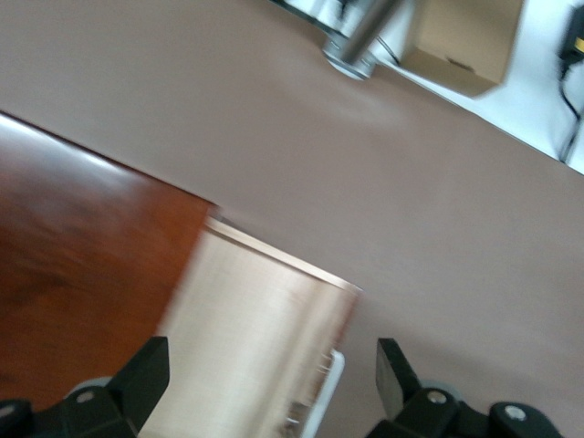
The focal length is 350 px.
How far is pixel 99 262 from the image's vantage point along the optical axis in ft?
1.011

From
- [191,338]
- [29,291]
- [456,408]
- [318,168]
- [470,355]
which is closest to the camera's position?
[456,408]

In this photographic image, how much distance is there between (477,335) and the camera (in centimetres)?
61.6

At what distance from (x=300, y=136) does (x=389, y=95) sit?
174 mm

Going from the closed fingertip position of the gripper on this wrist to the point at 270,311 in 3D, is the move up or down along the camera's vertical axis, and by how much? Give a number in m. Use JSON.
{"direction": "down", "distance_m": 0.073}

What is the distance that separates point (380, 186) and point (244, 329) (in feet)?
1.045

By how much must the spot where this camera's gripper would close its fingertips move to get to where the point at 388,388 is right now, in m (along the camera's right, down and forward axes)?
(0.045, 0.000, -0.032)

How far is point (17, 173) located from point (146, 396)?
0.270 meters

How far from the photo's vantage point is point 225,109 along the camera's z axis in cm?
54.4

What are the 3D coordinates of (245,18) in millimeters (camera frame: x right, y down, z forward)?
(-79, -323, 555)

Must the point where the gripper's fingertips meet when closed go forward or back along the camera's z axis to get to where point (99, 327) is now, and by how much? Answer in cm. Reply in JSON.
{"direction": "forward", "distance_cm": 14.2}

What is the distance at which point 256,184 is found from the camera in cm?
54.9

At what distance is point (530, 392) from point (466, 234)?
0.312m

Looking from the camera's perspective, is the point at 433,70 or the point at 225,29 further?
the point at 433,70

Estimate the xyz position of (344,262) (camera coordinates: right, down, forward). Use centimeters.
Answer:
(8.0, 6.4, 57.3)

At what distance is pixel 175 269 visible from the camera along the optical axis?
320mm

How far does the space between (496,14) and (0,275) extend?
74.4cm

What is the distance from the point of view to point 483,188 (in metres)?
0.630

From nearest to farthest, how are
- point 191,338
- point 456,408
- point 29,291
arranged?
1. point 456,408
2. point 29,291
3. point 191,338

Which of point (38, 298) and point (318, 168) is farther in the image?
point (318, 168)

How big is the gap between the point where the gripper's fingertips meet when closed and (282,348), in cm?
39.3

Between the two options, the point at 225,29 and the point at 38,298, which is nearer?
the point at 38,298

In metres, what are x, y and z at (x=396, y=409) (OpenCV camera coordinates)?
(0.034, 0.063, 0.119)

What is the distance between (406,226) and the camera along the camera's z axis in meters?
0.597

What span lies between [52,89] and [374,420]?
2.295 ft

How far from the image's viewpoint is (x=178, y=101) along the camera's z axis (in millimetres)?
530

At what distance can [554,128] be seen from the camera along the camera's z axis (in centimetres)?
66.3
